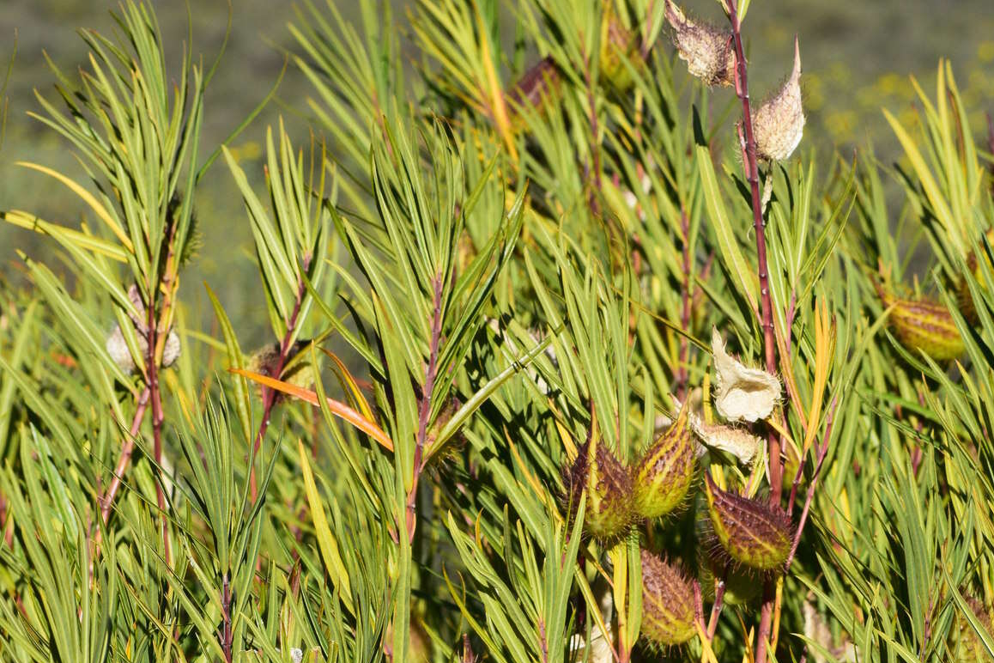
For this image, determine the depth of the brown dried pod located at (599, 487).
Answer: approximately 0.702 m
For this image, determine the depth of the orange leaf located at (317, 401).
Answer: approximately 0.772 m
For this image, determine the depth of the spot at pixel (176, 106).
Answer: approximately 0.869 m
